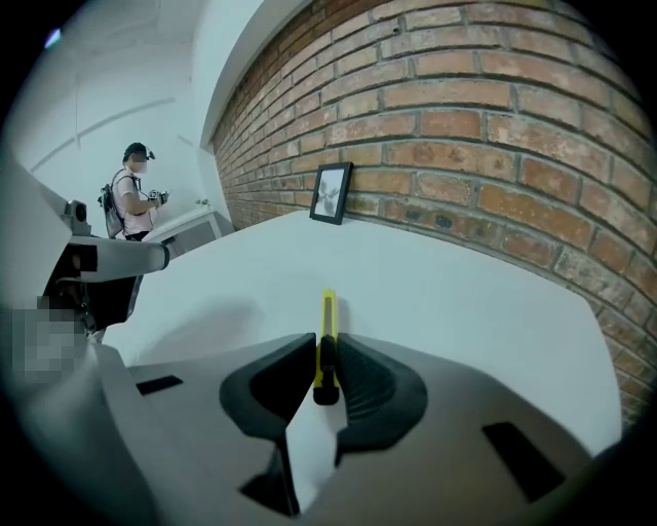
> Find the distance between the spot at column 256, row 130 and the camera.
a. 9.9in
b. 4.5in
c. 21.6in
c. 21.6in
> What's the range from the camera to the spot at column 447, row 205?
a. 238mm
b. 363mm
a. 238mm
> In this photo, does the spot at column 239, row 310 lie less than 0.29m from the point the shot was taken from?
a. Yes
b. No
a. Yes
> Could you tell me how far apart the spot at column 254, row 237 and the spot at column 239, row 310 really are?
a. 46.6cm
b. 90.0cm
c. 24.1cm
c. 24.1cm
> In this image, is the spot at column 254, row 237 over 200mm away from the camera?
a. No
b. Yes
b. Yes
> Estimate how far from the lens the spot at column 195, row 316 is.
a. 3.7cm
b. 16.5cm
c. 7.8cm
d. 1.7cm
b. 16.5cm
